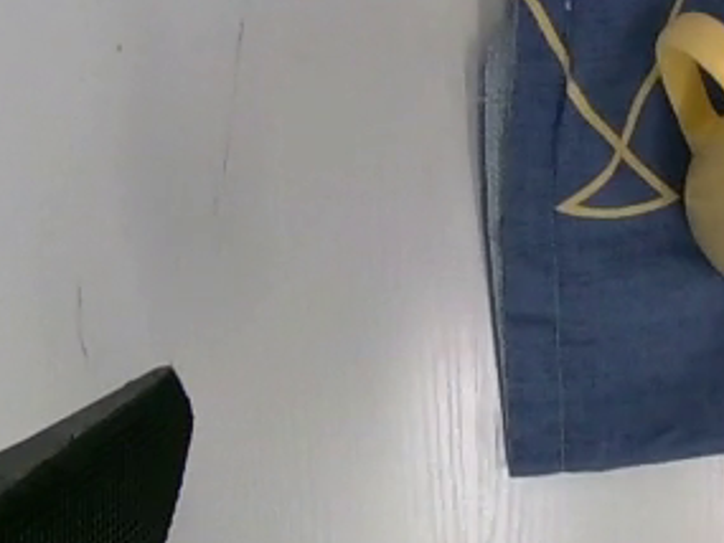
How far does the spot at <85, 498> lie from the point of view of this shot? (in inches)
4.5 in, roughly.

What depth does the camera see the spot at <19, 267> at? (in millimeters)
I'd say 391 mm.

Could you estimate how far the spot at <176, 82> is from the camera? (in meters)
0.383 m, roughly.

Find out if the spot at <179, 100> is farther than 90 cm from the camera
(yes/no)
no

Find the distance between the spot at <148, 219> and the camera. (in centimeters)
38.7 cm.

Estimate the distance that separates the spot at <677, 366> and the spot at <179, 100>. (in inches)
approx 8.5 in

